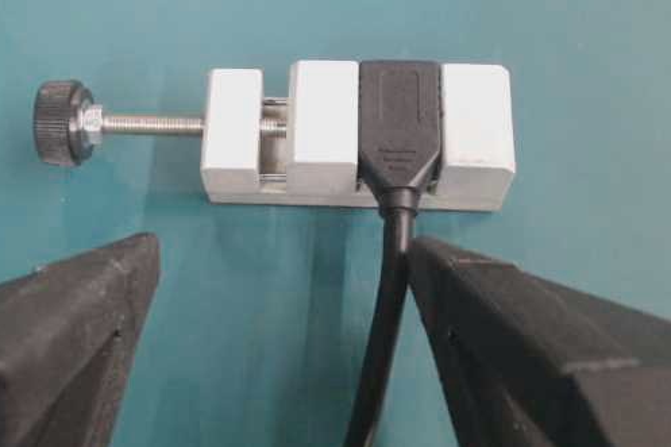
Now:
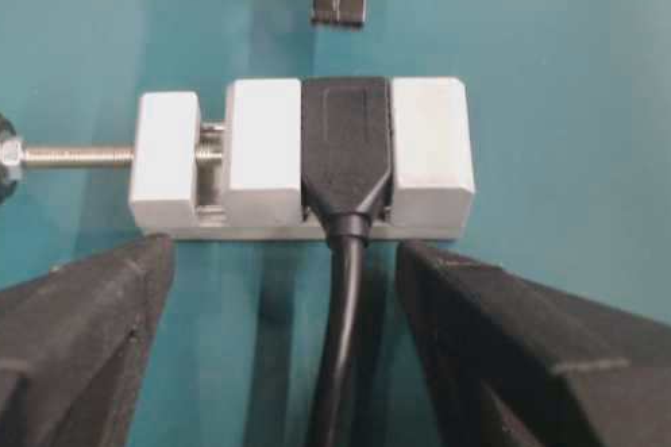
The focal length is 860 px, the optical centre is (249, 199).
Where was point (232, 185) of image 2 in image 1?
[295, 158]
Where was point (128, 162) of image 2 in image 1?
[199, 132]
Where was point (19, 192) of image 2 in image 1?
[96, 154]
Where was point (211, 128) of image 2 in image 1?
[272, 102]
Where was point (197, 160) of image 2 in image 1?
[262, 132]
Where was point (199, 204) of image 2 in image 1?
[262, 172]
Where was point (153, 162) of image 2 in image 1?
[221, 134]
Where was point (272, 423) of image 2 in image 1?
[322, 371]
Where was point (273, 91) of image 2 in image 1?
[333, 71]
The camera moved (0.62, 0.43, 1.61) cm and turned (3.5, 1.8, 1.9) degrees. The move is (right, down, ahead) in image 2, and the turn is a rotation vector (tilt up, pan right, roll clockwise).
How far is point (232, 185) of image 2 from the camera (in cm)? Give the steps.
Same point in image 1: (295, 158)
Lens distortion: small
Corrected for the turn = (295, 158) rotated by (-3.5, -1.8, -1.9) degrees = (267, 210)
Shift in x = 267 − 232 = 35 px
Pixels from centre = 267 − 249 = 18 px
Depth = (focal length × move right − pixels from centre × move ahead) ÷ shift = (860 × 0.62 − 18 × 1.61) ÷ 35 = (533.2 − 28.98) ÷ 35 = 504.22 ÷ 35 = 14.4 cm
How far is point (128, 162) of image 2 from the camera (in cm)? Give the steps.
Same point in image 1: (199, 132)
Lens distortion: small
Corrected for the turn = (199, 132) rotated by (-3.5, -1.8, -1.9) degrees = (171, 187)
Shift in x = 171 − 128 = 43 px
Pixels from centre = 171 − 249 = -78 px
Depth = (focal length × move right − pixels from centre × move ahead) ÷ shift = (860 × 0.62 − (-78) × 1.61) ÷ 43 = (533.2 − (-125.58)) ÷ 43 = 658.78 ÷ 43 = 15.3 cm
